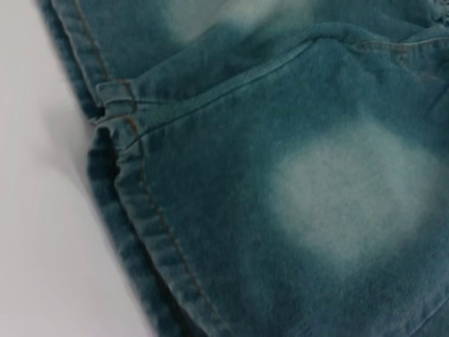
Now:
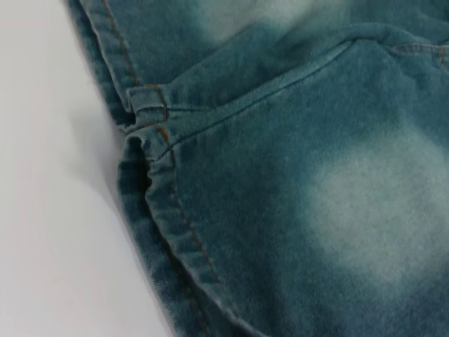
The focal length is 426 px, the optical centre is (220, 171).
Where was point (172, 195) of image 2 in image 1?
[140, 182]
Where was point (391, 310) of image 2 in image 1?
[348, 284]
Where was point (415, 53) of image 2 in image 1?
[374, 50]
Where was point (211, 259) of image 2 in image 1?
[177, 240]
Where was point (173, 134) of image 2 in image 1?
[142, 125]
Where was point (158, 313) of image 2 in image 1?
[128, 288]
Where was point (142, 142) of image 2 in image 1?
[111, 132]
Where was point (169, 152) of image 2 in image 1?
[137, 141]
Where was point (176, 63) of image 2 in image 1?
[146, 62]
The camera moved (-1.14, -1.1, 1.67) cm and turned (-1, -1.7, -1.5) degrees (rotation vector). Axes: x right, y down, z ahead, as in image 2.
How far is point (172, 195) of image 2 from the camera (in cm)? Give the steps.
Match in image 1: (140, 182)
Lens distortion: small
Without the rotation = (140, 182) rotated by (1, 1.7, 1.5) degrees = (153, 173)
Parallax in y = 173 - 195 = -22 px
Pixels from centre = 173 - 171 = 2 px
Depth = (focal length * move down - pixels from centre * move ahead) / parallax = (426 * (-1.1) - 2 * 1.67) / (-22) = (-468.6 - 3.34) / (-22) = -471.94 / (-22) = 21.5 cm
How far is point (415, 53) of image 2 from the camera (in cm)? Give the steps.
Match in image 1: (374, 50)
Lens distortion: small
Without the rotation = (374, 50) rotated by (1, 1.7, 1.5) degrees = (393, 45)
Parallax in x = 393 - 415 = -22 px
Pixels from centre = 393 - 220 = 173 px
Depth = (focal length * move right - pixels from centre * move ahead) / parallax = (426 * (-1.14) - 173 * 1.67) / (-22) = (-485.64 - 288.91) / (-22) = -774.55 / (-22) = 35.2 cm
